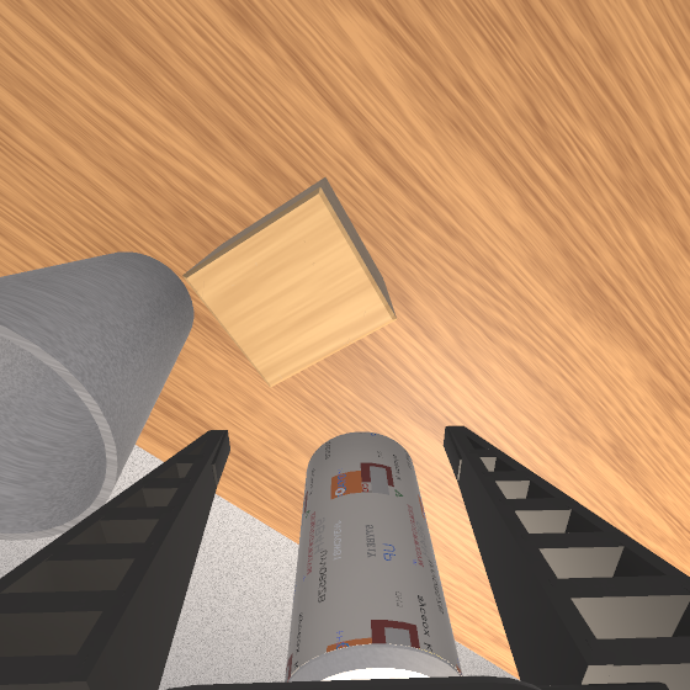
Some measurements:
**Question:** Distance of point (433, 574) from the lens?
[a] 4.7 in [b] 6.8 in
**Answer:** b

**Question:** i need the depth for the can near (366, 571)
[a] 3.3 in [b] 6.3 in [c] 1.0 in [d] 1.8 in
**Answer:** b

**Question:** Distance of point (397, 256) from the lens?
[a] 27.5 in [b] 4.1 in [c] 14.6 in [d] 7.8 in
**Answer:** d

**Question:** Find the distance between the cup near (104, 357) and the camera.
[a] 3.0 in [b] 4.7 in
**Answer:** b

